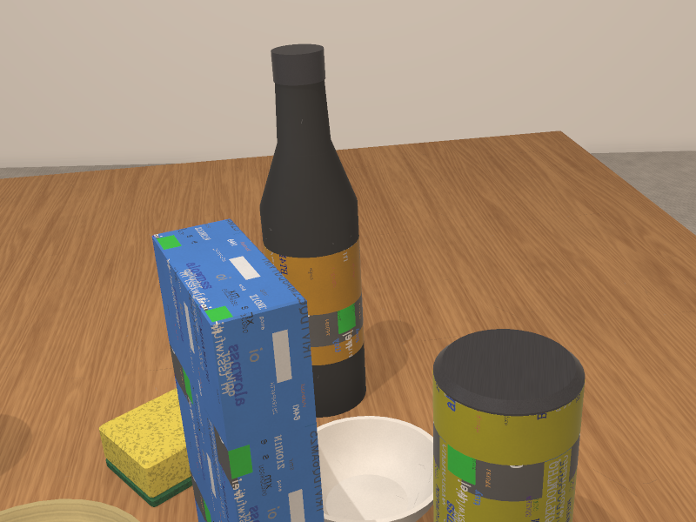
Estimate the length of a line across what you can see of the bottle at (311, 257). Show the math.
Real size ≈ 23.4 cm
Edges: (297, 45), (323, 417)
Size in pixels = √((323 - 297)² + (417 - 45)²) = 373 px
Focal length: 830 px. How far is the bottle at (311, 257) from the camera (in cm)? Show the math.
Depth = focal length × real size / size in pixels = 830 × 23.4 / 373 = 52.1 cm
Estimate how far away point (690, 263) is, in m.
0.71
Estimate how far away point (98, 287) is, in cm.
72.5
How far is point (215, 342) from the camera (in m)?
0.29
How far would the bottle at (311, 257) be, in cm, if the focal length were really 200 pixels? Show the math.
Depth = focal length × real size / size in pixels = 200 × 23.4 / 373 = 12.5 cm
